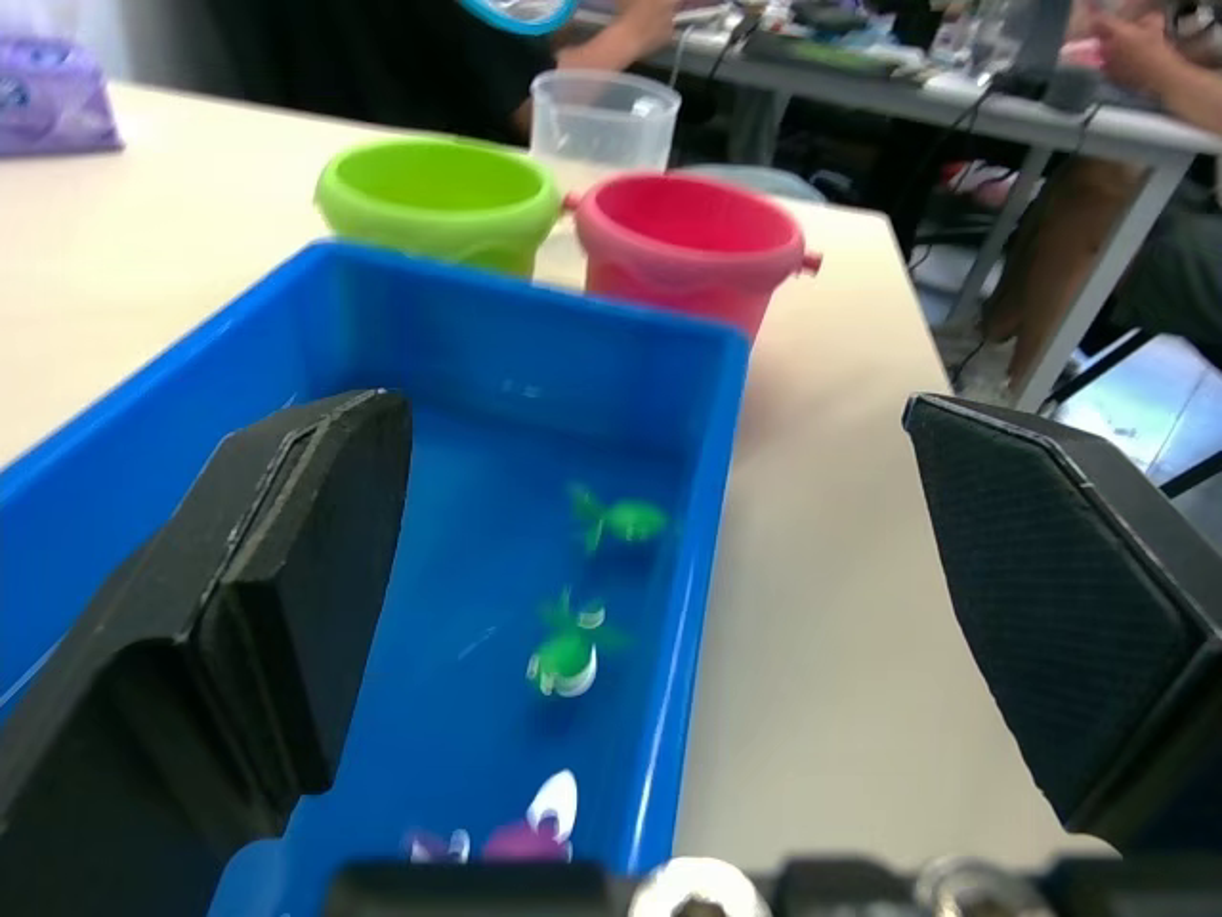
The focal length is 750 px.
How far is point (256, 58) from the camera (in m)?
0.821
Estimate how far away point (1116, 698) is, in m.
0.063
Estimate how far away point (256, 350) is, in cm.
29.1
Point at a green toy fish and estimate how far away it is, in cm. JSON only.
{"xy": [631, 520], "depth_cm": 28.8}
